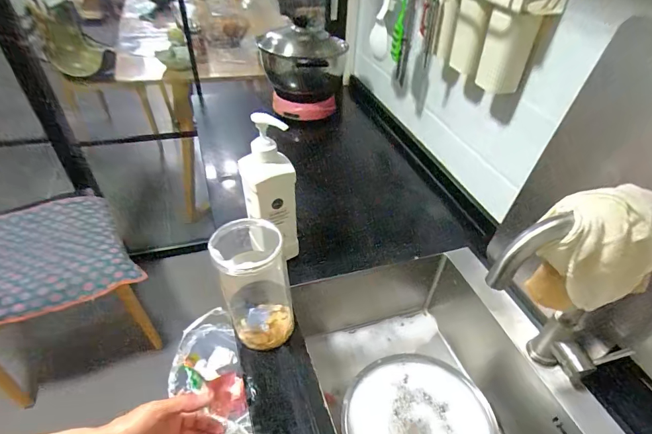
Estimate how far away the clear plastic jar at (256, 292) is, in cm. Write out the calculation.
Endpoints: (237, 219), (278, 347)
True size ≈ 20.7 cm
Size in pixels = √((278 − 237)² + (347 − 219)²) = 134 px
Focal length ≈ 380 px
Distance = focal length × true size / size in pixels = 380 × 20.7 / 134 = 58.7 cm
